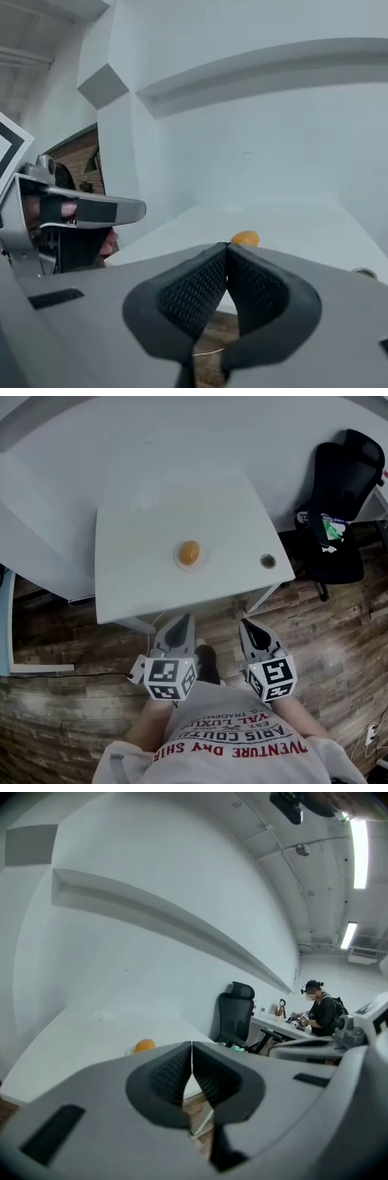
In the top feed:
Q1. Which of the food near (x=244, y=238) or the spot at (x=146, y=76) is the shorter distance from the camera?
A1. The food near (x=244, y=238)

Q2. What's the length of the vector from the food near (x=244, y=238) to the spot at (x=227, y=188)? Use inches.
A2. 18.1 inches

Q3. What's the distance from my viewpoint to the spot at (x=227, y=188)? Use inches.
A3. 33.8 inches

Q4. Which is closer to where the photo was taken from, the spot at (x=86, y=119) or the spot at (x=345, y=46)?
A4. The spot at (x=345, y=46)

